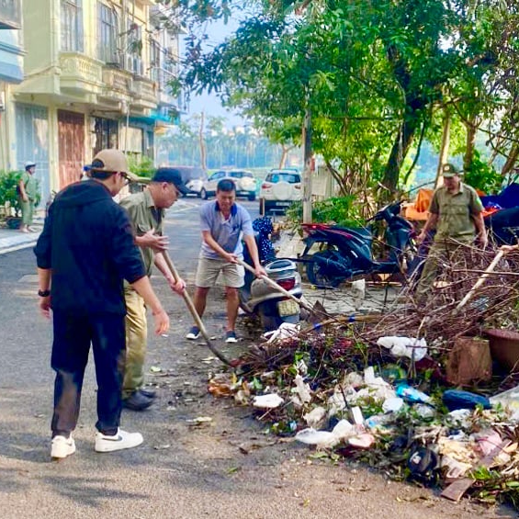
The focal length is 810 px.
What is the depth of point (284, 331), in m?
7.055
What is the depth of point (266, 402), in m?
5.805
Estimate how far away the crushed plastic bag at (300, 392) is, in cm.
586.3
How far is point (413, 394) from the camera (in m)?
5.734
